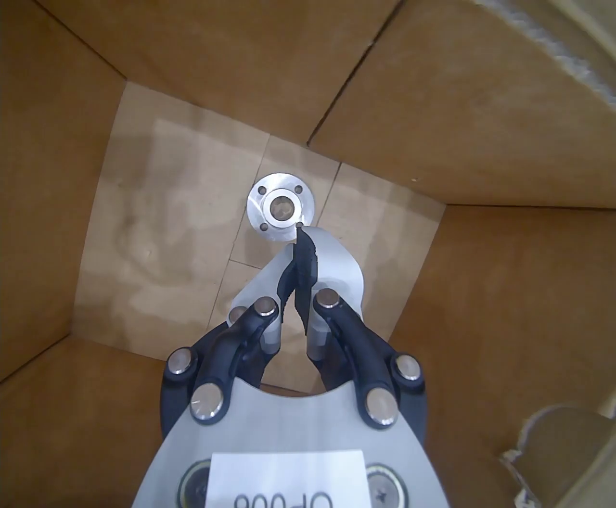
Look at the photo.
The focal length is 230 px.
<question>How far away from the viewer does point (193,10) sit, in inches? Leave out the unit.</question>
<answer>2.8</answer>
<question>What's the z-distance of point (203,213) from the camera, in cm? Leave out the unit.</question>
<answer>18.8</answer>
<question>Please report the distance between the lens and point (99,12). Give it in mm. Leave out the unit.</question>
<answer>82</answer>
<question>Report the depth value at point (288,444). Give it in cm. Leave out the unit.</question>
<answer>5.1</answer>
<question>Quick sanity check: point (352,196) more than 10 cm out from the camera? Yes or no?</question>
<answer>yes</answer>
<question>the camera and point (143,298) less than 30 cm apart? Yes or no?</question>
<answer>yes</answer>
